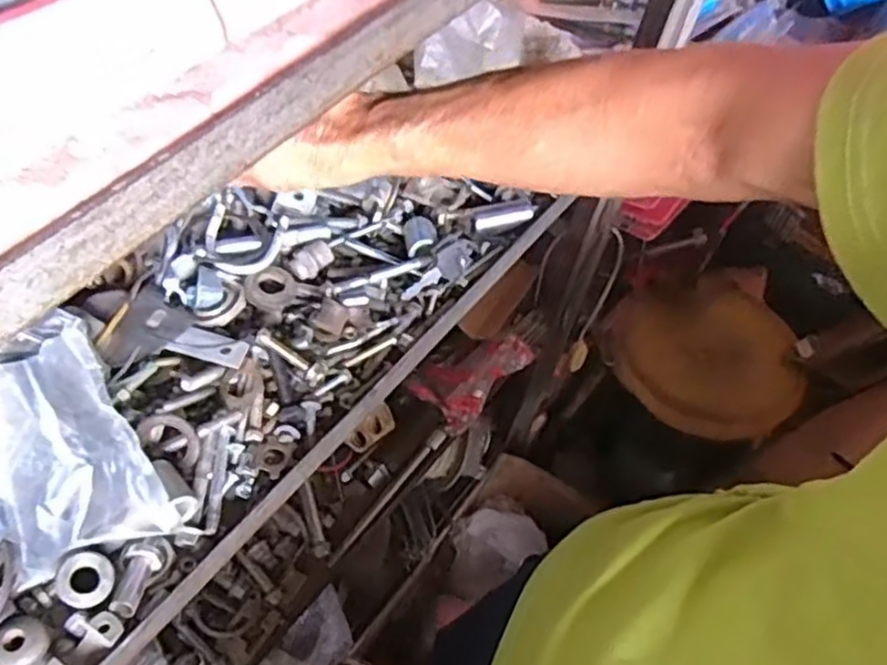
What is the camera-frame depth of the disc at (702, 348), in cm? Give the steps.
Opposite edges: (602, 355), (799, 355)
Real span across the line of sight ~ 27.7 cm
Apparent span = 799 - 602 = 197 px
Focal length ~ 720 px
Depth = focal length * real span / apparent span = 720 * 27.7 / 197 = 101.2 cm
